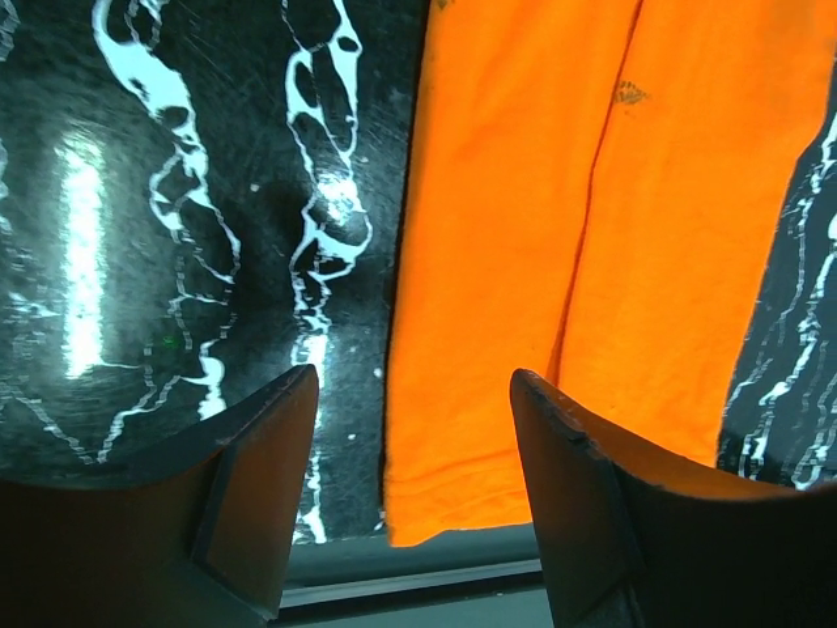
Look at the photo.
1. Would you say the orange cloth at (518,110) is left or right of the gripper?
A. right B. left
A
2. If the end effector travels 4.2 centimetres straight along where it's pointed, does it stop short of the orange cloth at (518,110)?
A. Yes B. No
A
